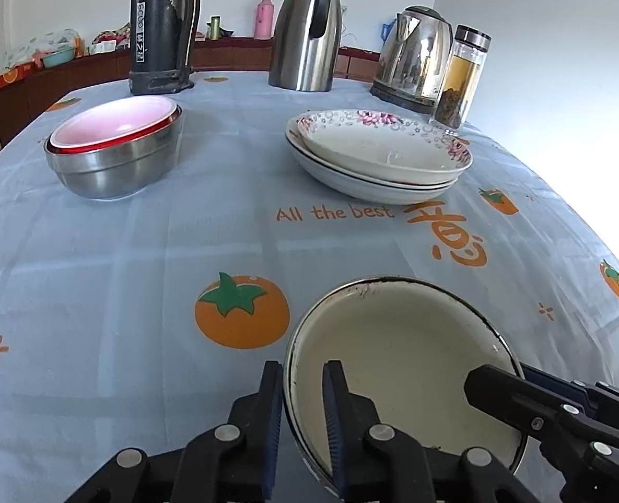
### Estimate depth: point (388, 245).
Close to 24.0 cm.

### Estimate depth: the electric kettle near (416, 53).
Close to 56.5 cm.

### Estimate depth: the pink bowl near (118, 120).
Close to 25.5 cm.

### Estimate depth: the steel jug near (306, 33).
Close to 49.9 cm.

